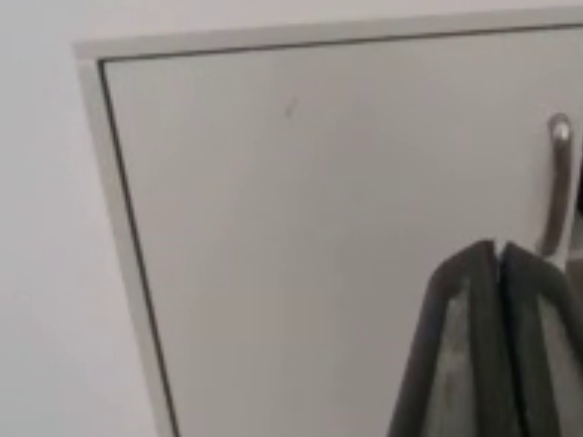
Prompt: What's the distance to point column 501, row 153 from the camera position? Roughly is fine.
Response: 58 cm.

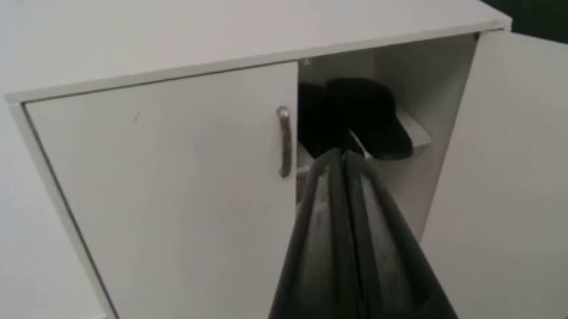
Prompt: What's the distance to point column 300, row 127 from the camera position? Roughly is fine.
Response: 76 cm.

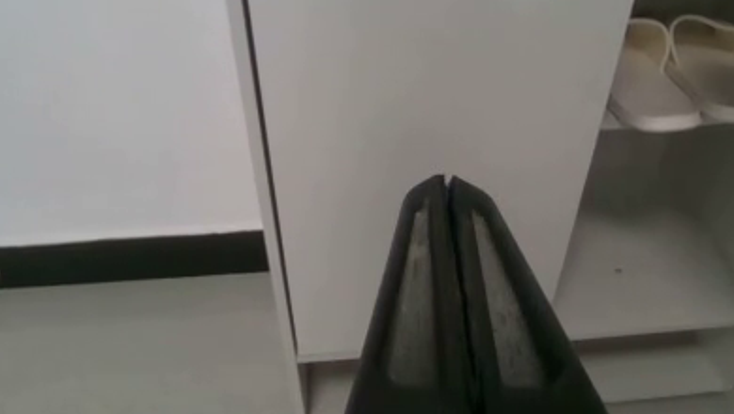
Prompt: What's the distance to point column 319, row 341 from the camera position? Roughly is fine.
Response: 66 cm.

